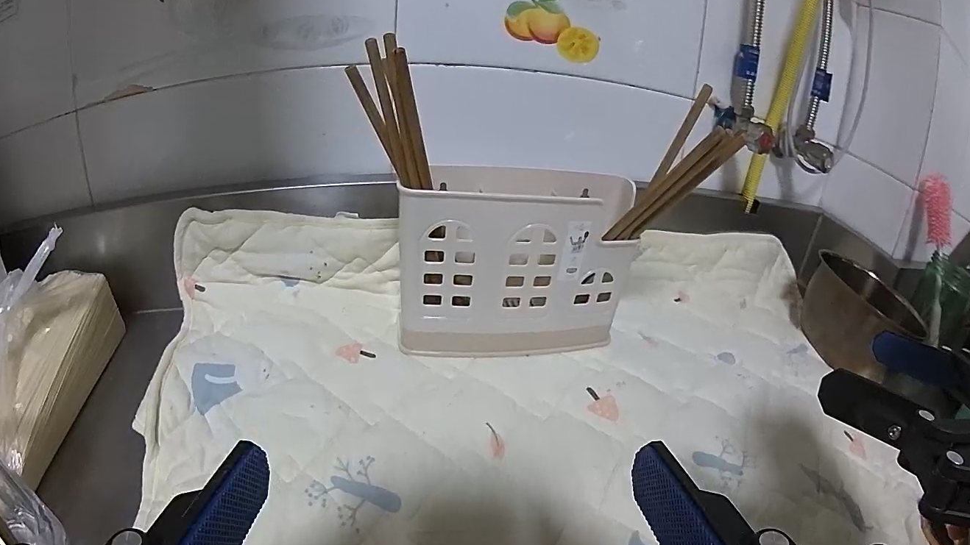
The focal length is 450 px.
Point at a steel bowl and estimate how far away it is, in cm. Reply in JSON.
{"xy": [840, 298], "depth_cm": 35.3}
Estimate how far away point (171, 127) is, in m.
0.343
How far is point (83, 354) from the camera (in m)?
0.297
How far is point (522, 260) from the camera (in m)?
0.330
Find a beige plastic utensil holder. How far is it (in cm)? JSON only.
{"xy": [509, 265], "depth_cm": 33.1}
